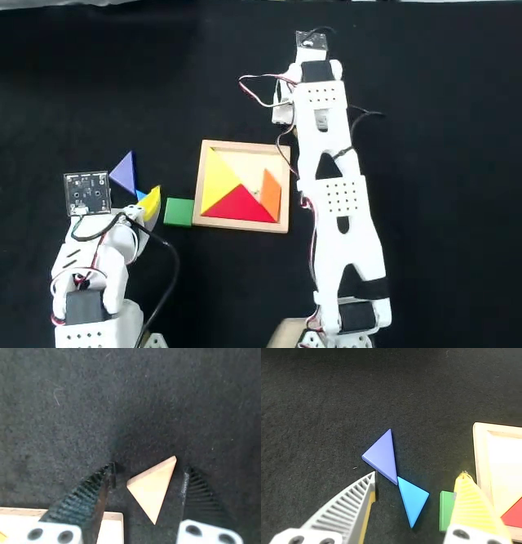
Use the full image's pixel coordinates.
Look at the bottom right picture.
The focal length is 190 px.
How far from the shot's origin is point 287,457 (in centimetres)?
20.4

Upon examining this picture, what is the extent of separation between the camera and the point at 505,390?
0.244m

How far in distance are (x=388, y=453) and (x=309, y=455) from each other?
87 mm

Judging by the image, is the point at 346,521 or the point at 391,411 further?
the point at 391,411

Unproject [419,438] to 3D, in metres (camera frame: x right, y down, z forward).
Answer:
(0.037, -0.006, 0.214)

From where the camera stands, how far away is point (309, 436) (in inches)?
8.57

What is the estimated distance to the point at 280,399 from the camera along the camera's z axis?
250mm

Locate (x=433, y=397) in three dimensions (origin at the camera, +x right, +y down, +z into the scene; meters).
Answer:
(0.061, -0.060, 0.245)

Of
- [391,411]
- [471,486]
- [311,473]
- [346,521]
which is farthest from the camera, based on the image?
[391,411]

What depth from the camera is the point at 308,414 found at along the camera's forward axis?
235mm

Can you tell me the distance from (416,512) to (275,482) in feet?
0.473

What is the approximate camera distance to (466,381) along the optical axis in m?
0.257

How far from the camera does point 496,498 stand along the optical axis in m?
0.171

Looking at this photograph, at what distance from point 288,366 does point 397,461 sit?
0.752 feet

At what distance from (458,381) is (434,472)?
143 millimetres

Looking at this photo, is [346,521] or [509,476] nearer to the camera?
[346,521]

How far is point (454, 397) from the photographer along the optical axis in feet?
0.800
